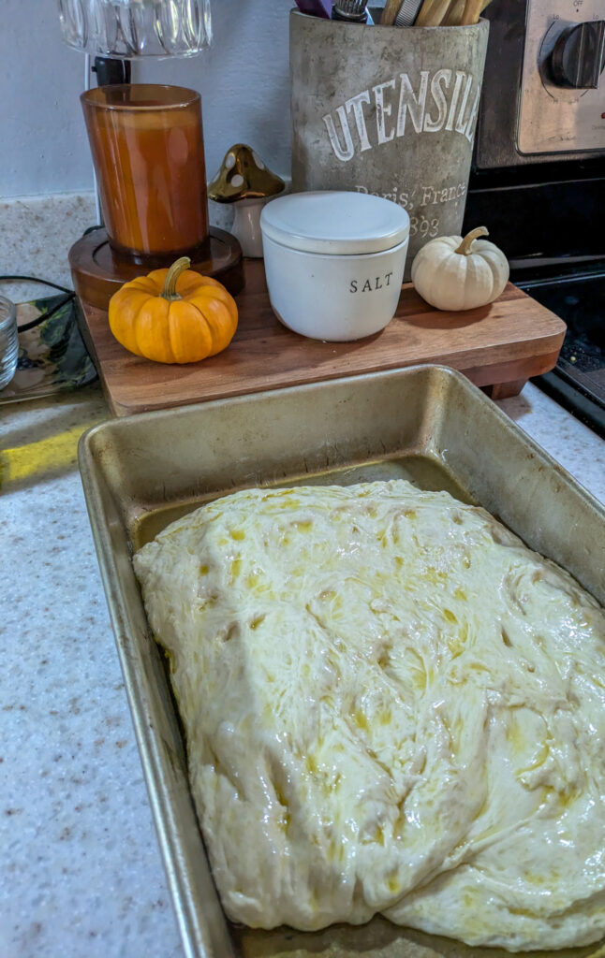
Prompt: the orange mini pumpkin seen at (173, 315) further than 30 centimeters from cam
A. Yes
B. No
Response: A

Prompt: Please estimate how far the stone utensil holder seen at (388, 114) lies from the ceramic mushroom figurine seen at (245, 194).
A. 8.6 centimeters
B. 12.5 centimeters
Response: B

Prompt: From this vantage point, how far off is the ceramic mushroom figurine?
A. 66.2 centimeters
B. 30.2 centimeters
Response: A

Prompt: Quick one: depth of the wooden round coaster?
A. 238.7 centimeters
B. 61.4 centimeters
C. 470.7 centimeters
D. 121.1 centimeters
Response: B

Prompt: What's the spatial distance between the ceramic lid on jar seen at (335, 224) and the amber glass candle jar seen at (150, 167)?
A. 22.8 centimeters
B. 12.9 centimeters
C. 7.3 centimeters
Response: B

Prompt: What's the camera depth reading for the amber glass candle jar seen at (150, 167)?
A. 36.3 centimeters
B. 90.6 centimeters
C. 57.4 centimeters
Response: C

